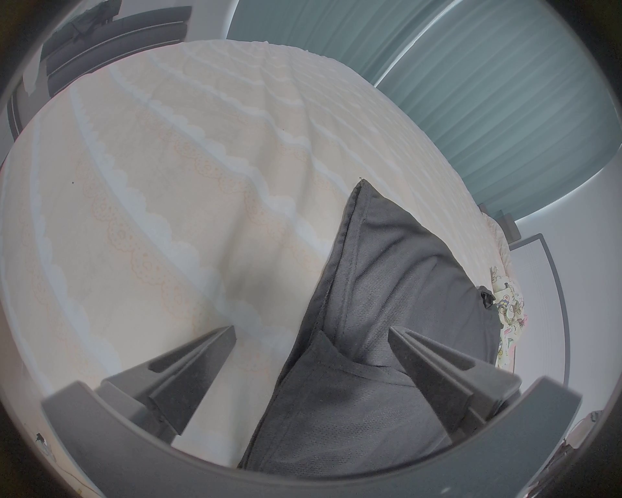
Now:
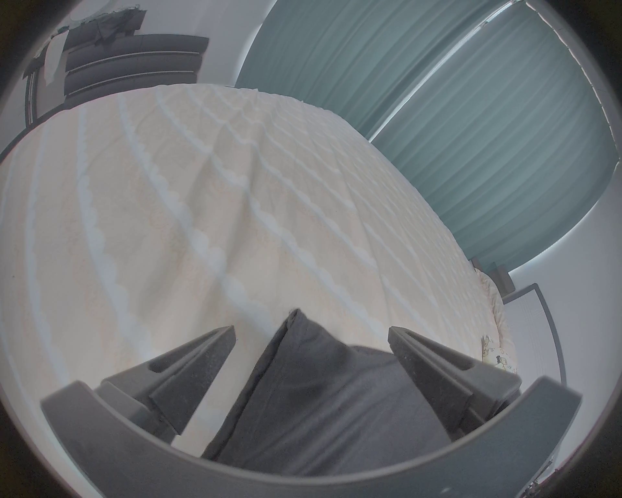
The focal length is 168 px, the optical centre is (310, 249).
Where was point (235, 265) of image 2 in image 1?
[314, 152]
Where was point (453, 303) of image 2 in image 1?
[463, 227]
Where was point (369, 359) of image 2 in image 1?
[413, 224]
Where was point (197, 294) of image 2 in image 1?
[296, 164]
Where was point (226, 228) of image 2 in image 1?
[300, 131]
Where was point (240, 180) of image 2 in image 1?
[294, 105]
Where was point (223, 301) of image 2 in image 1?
[314, 170]
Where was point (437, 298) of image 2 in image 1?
[450, 216]
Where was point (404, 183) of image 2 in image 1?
[412, 127]
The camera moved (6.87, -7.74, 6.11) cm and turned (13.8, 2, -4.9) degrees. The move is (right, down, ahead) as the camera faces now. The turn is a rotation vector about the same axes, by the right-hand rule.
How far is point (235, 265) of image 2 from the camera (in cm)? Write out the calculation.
Match in image 1: (314, 152)
Lens distortion: too large to triangulate
Estimated depth ≈ 13.5 cm
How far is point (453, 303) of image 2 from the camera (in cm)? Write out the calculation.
Match in image 1: (463, 227)
Lens distortion: too large to triangulate
Estimated depth ≈ 36.3 cm
